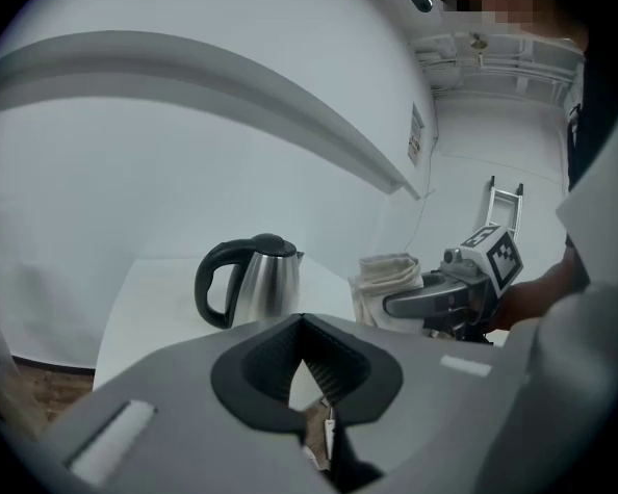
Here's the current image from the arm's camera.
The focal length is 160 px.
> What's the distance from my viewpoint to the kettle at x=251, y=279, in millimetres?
251 millimetres.
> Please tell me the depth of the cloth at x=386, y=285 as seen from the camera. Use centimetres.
18.3 centimetres.
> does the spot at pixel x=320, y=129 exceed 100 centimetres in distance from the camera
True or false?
False.
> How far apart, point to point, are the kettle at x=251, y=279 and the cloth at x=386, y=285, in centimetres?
20.5 centimetres.
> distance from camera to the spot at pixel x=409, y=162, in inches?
42.6 inches.
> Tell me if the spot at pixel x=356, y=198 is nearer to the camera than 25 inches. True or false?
False.
